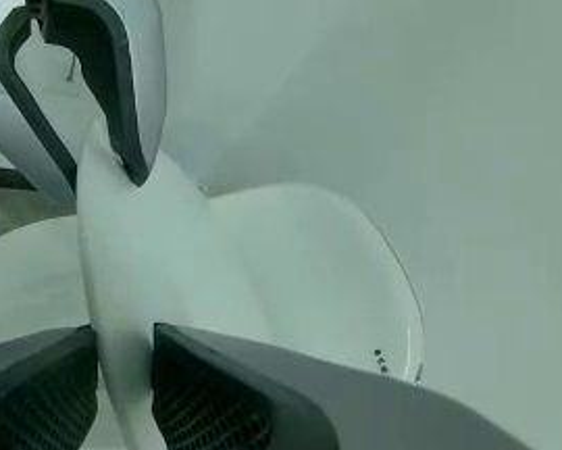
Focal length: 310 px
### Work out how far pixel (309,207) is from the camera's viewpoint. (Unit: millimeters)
510 millimeters

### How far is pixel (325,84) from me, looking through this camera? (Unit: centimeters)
83.2 centimeters

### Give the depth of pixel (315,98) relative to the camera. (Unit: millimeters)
849 millimeters

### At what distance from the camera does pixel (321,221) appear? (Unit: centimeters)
50.4 centimeters

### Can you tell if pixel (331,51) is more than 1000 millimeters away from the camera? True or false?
false

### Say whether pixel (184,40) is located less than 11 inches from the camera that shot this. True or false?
false

